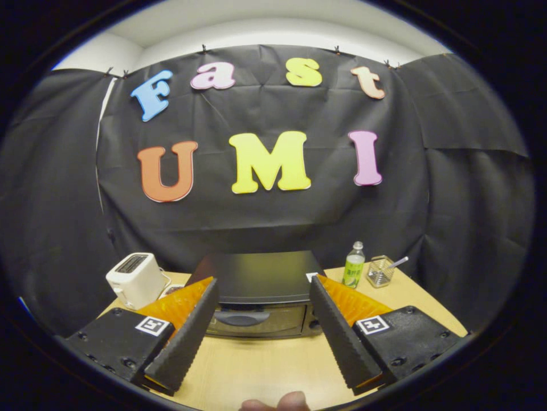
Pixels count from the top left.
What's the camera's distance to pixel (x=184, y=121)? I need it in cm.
75cm
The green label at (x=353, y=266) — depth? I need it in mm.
514mm
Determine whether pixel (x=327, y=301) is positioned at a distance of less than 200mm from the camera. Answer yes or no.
yes
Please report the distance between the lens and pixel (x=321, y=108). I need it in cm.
80cm
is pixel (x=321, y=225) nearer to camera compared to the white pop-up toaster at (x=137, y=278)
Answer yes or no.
no
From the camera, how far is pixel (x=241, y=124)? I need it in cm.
79cm
